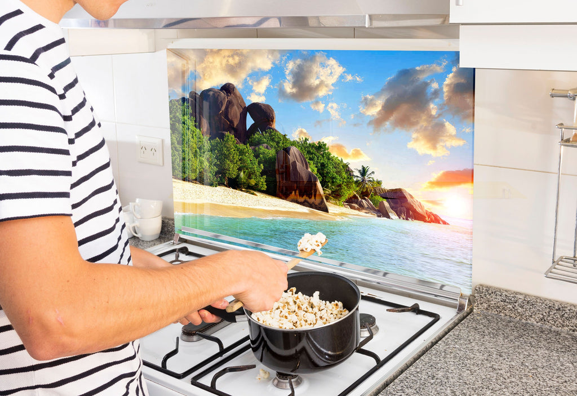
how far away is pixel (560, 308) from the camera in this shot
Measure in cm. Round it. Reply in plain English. From where the picture was taken, pixel (560, 308) is about 147 centimeters away.
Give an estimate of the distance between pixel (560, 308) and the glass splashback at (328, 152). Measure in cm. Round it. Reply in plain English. The straight-line distance between pixel (560, 308) and the glass splashback at (328, 152) is 53 centimeters.
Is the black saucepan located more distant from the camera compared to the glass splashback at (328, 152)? no
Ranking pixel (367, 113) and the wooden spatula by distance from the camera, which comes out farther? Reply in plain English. Depth comparison of pixel (367, 113) and the wooden spatula: the farther is pixel (367, 113).
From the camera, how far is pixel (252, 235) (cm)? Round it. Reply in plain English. The z-distance from the camera to pixel (252, 235) is 181 centimeters.
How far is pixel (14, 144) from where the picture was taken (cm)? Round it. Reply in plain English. From the viewpoint of this photo, pixel (14, 144) is 93 centimeters away.
